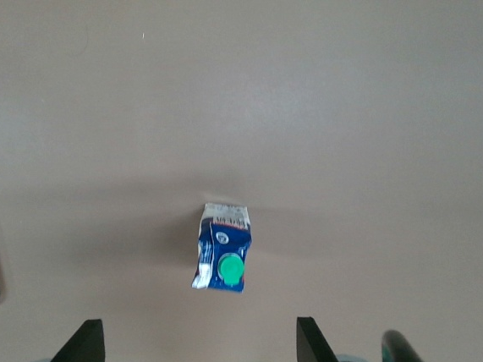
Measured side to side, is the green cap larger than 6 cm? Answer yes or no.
No.

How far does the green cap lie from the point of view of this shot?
40.0 cm.

